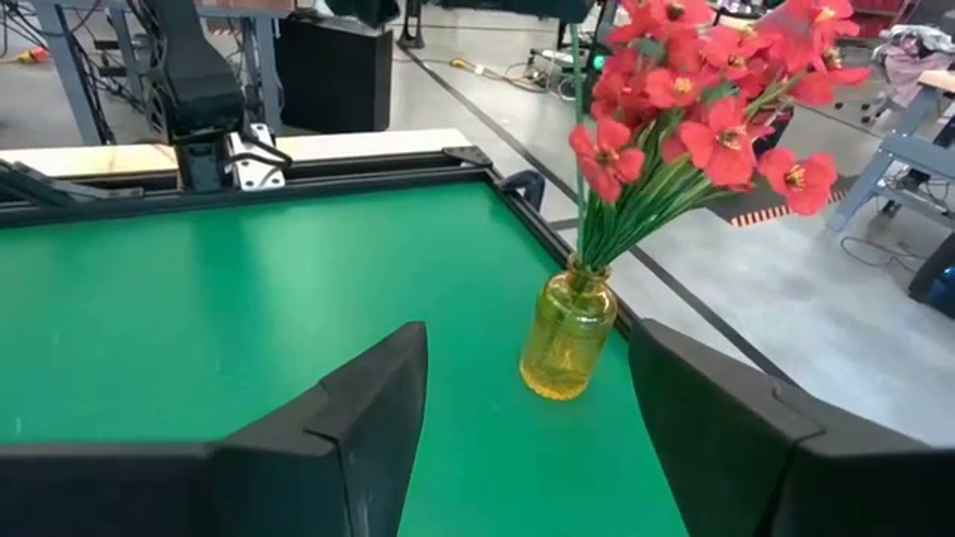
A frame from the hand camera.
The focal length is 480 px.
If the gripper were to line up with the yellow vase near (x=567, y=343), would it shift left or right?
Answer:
right
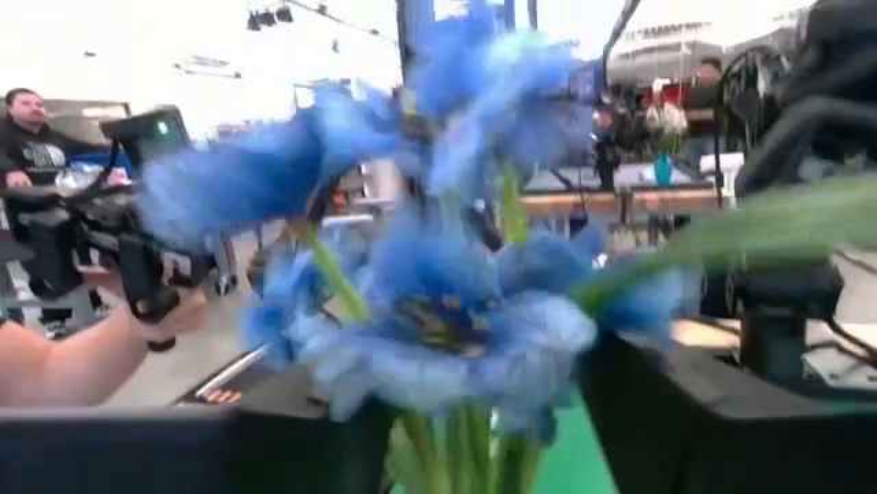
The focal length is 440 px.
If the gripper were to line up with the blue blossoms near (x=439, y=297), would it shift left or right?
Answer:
left
